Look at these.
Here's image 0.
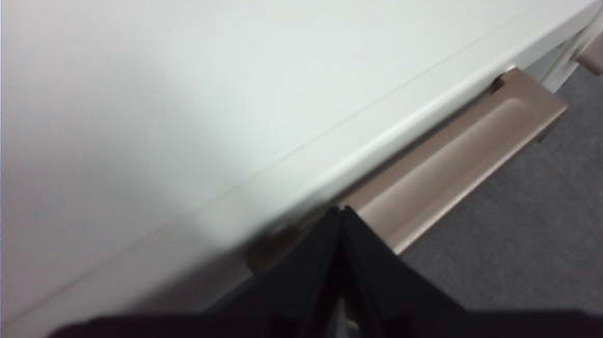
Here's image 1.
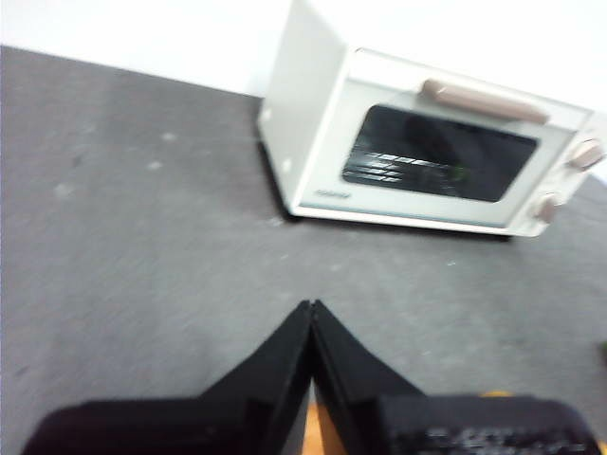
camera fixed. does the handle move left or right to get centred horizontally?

left

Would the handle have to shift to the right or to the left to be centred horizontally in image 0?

left

